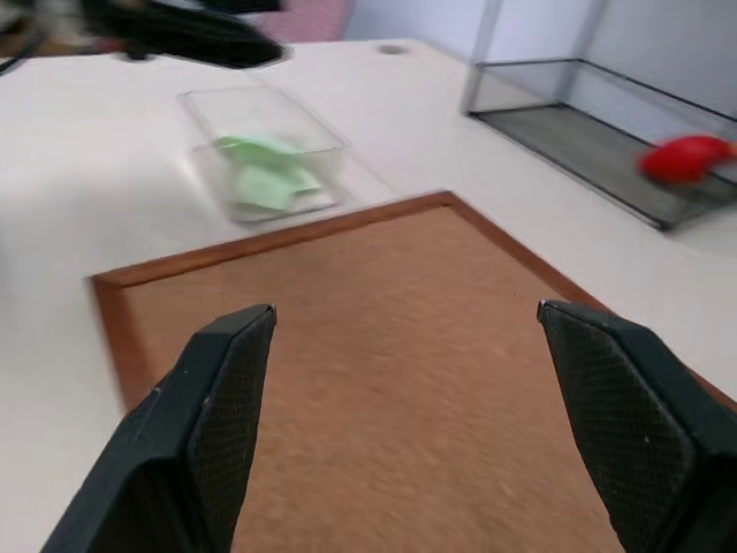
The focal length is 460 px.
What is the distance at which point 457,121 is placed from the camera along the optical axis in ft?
1.839

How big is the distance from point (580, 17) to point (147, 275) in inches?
24.93

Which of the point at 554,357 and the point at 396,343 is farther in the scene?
the point at 396,343

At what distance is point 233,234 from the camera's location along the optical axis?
343 mm

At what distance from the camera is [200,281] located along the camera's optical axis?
284 mm

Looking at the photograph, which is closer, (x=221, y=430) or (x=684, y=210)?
(x=221, y=430)

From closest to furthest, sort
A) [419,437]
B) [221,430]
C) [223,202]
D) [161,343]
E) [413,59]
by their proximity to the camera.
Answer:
[221,430] < [419,437] < [161,343] < [223,202] < [413,59]

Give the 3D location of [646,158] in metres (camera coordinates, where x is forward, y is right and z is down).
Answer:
(0.484, 0.306, -0.130)

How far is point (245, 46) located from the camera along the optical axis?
23.7 cm

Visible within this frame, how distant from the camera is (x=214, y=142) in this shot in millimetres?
407

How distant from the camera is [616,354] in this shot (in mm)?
73

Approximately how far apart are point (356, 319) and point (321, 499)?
10.8cm

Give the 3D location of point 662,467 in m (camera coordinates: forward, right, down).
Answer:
(0.062, 0.041, 0.026)

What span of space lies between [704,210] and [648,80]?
20.9cm

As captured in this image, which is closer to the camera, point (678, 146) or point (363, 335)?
point (363, 335)

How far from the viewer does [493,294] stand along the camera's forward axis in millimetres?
306

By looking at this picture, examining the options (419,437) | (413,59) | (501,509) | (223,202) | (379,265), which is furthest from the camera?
(413,59)

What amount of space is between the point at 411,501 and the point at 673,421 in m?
0.154

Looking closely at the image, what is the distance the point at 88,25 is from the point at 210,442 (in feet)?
0.851

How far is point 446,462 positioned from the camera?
0.207 meters

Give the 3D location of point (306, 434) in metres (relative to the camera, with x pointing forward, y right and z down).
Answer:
(0.210, -0.027, 0.073)

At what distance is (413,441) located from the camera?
214 mm

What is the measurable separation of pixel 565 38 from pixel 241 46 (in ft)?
1.822
